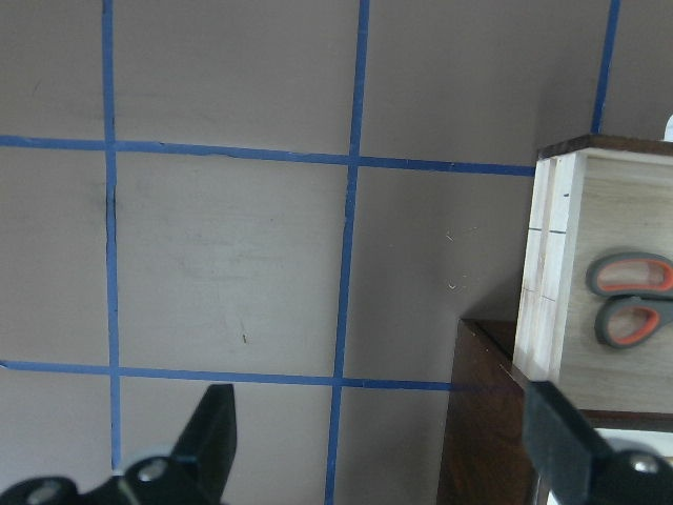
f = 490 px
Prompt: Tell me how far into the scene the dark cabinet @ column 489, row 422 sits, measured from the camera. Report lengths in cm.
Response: 43.2 cm

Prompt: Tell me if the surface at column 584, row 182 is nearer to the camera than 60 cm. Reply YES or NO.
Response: YES

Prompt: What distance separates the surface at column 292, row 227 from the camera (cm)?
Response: 50.3 cm

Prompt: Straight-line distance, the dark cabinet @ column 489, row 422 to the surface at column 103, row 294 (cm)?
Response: 40.2 cm

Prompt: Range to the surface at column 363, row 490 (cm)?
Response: 54.8 cm

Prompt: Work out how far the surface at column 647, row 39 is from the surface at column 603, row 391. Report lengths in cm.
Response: 34.9 cm

